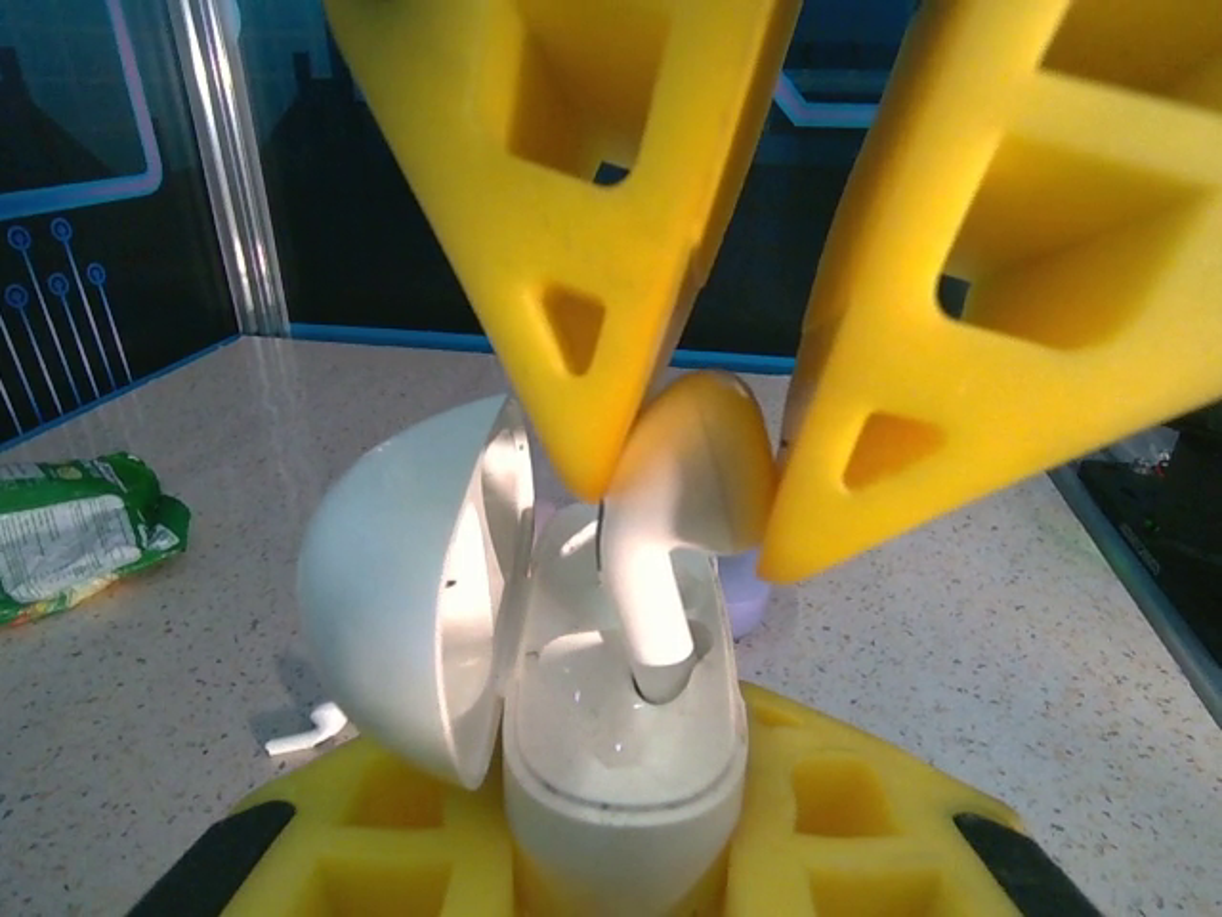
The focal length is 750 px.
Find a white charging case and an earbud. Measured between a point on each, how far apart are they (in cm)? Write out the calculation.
White charging case: pixel (621, 763), depth ~ 5.8 cm
Earbud: pixel (669, 516), depth ~ 5.7 cm
Offset across the image ~ 2.0 cm
Depth offset = 5.8 - 5.7 = 0.1 cm
Distance = sqrt(offset across the image**2 + depth offset**2) = sqrt(2.0**2 + 0.1**2) = 2.0 cm
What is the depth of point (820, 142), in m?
0.63
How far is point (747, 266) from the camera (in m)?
0.69
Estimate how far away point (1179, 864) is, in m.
0.24
